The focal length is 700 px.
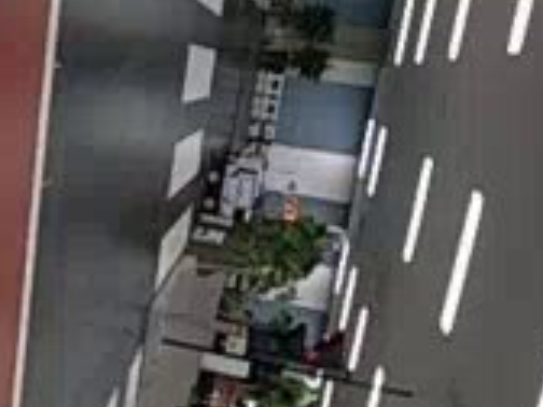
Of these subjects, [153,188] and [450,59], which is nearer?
[153,188]

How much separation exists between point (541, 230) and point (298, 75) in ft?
29.111

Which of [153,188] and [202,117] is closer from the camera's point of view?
[153,188]

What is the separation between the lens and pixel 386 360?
29.203 feet

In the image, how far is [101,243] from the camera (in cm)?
442.0

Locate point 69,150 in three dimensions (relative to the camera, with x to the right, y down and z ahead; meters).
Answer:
(-1.035, -0.276, 3.476)

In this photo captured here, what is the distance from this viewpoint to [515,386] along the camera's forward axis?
4.691 meters

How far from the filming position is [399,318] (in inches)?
337.59

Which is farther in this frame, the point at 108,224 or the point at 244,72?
the point at 244,72

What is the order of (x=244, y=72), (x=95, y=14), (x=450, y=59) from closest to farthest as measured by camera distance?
(x=95, y=14), (x=450, y=59), (x=244, y=72)

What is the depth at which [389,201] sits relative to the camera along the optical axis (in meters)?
10.800

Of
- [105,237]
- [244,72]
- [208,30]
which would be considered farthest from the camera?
[244,72]

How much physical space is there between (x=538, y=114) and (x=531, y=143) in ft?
0.667

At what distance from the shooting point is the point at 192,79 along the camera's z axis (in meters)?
6.843

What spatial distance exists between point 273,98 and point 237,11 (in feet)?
12.574

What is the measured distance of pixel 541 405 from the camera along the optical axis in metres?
4.150

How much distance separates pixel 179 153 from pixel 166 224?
694 millimetres

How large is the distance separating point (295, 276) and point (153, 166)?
12.887 ft

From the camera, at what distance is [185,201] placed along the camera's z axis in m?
7.699

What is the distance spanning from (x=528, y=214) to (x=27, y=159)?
11.482ft

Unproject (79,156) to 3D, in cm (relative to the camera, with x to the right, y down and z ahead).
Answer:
(-103.5, -25.4, 365.9)

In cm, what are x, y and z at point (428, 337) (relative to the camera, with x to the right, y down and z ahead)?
(144.3, 128.5, 705.8)

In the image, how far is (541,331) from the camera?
4.496m
